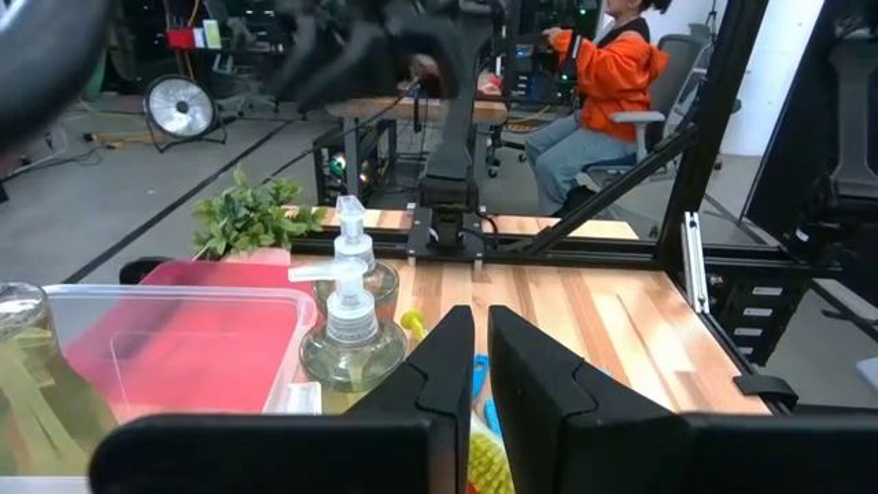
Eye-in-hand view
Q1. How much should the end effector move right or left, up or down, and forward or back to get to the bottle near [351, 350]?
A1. 5.7 cm to the left, 7.2 cm down, 10.3 cm forward

